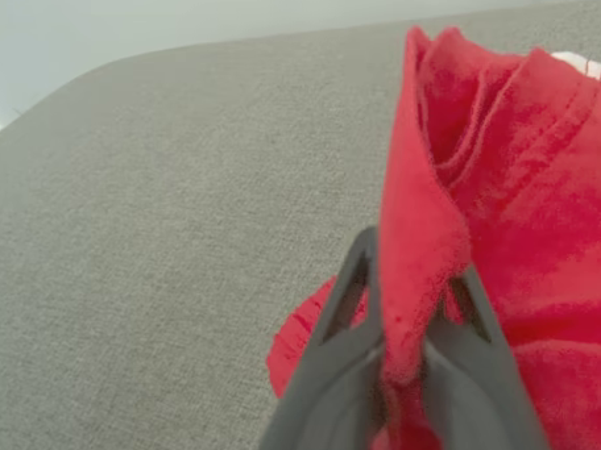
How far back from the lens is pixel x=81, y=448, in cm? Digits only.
27.0
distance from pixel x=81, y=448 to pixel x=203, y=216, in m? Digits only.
0.124
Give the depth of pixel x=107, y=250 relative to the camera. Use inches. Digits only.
14.4
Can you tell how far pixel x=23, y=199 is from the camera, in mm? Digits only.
482
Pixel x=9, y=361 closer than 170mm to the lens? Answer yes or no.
No
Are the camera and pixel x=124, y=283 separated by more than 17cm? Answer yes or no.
Yes
